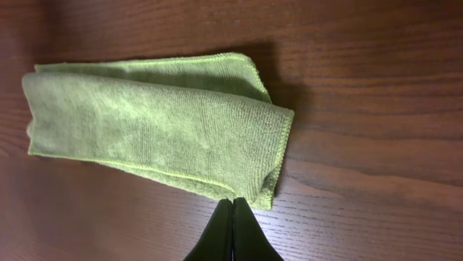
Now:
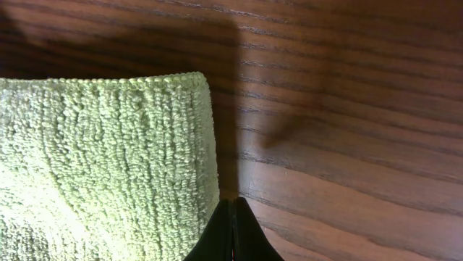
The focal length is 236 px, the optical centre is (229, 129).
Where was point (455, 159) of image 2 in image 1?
[394, 100]
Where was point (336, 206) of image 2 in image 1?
[332, 151]
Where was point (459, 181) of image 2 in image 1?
[404, 114]
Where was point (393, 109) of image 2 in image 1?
[345, 77]
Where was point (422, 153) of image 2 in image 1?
[373, 100]
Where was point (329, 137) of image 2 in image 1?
[314, 102]
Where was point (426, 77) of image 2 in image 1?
[357, 56]
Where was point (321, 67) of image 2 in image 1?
[299, 64]
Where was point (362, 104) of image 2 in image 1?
[327, 79]
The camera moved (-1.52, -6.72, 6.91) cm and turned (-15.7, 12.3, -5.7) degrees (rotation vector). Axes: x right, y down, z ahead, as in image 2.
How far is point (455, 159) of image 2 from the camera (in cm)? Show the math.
Match in image 1: (394, 100)
Lens distortion: small
Corrected for the turn = (394, 100) rotated by (15.7, -12.3, 5.7) degrees = (340, 52)
Disparity in x = 340 - 455 = -115 px
Pixels from centre = 340 - 229 = 111 px
Depth = (focal length * move right - pixels from centre * move ahead) / disparity = (236 * (-1.52) - 111 * 6.91) / (-115) = (-358.72 - 767.01) / (-115) = -1125.73 / (-115) = 9.8 cm
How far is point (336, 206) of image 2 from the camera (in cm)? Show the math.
Match in image 1: (332, 151)
Lens distortion: small
Corrected for the turn = (332, 151) rotated by (15.7, -12.3, 5.7) degrees = (277, 94)
Disparity in y = 94 - 206 = -112 px
Pixels from centre = 94 - 129 = -35 px
Depth = (focal length * move down - pixels from centre * move ahead) / disparity = (236 * (-6.72) - (-35) * 6.91) / (-112) = (-1585.92 - (-241.85)) / (-112) = -1344.07 / (-112) = 12.0 cm
